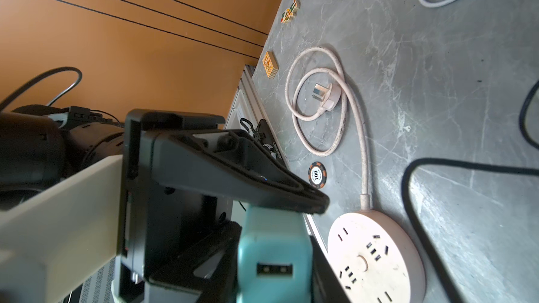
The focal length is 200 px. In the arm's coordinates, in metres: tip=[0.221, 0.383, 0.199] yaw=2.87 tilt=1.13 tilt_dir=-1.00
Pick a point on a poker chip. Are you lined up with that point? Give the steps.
Poker chip: pixel (317, 171)
Going straight down, the gripper lands at: (442, 211)
Offset right in the image ≈ -0.161 m
Offset up in the image ≈ 0.034 m
Image right, in the arm's axes = (cos(yaw), sin(yaw)) = (cos(2.87), sin(2.87)) = (-0.963, 0.268)
Image up, in the arm's axes = (-sin(yaw), cos(yaw)) = (-0.268, -0.963)
Move = offset right × image right + offset up × image up = -0.161 × (-0.963, 0.268) + 0.034 × (-0.268, -0.963) = (0.146, -0.076) m
Target = tip + move = (0.221, 0.383) + (0.146, -0.076) = (0.367, 0.307) m
Length of the move = √(0.146² + (-0.076)²) = 0.165 m
Lined up (within 0.02 m)? 0.165 ≥ 0.02, so no
